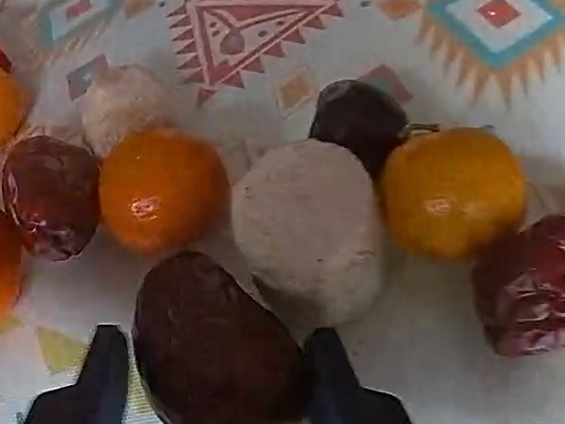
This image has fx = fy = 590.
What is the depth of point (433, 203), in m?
0.115
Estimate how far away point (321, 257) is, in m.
0.112
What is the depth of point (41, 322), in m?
0.163
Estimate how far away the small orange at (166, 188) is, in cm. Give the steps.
Real size: about 3.3 cm
Edges: (100, 205), (225, 173)
Size in the image = sqrt((225 - 100)^2 + (205 - 173)^2) = 129 px
Depth = focal length * real size / size in the image = 590 * 3.3 / 129 = 15.1 cm
